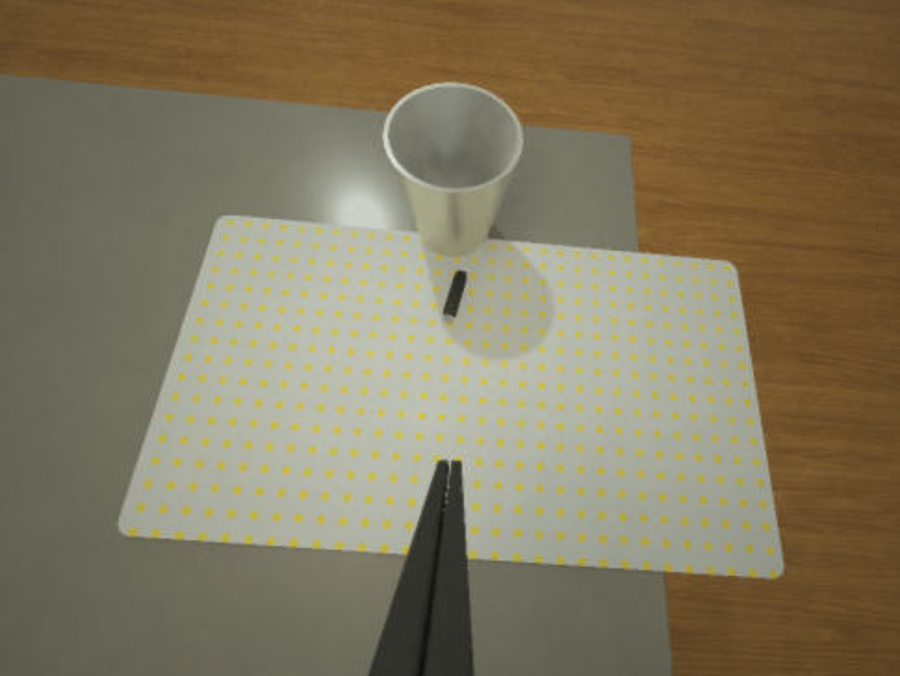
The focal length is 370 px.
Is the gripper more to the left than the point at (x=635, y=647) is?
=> Yes
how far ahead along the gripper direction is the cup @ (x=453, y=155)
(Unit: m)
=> About 0.240 metres
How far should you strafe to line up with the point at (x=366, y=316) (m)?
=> 0.084 metres to the left
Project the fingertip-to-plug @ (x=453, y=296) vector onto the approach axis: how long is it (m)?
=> About 0.195 metres
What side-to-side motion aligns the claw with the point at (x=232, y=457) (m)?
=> 0.168 metres to the left
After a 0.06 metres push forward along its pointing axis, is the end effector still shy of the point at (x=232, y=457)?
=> Yes
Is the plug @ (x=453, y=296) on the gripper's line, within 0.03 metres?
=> Yes
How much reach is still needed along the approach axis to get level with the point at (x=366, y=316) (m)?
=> About 0.184 metres
